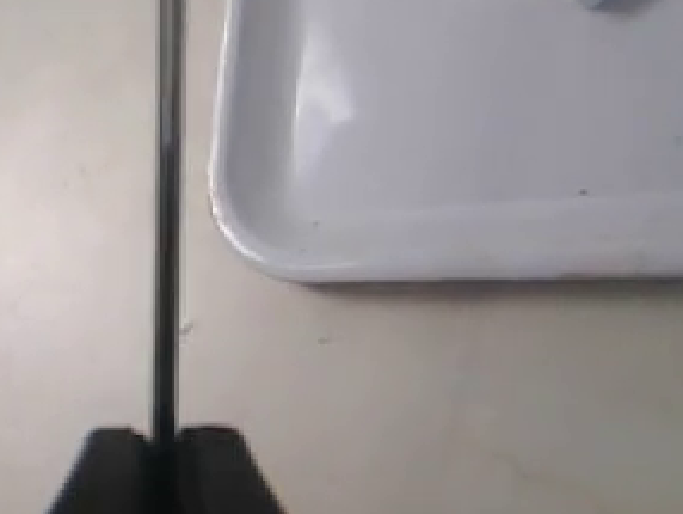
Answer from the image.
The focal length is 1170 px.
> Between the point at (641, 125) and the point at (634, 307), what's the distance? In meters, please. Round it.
0.04
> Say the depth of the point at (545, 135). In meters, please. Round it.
0.27
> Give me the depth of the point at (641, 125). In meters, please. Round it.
0.26
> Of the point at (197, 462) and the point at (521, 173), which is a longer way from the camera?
point at (521, 173)
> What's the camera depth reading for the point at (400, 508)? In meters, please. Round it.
0.26
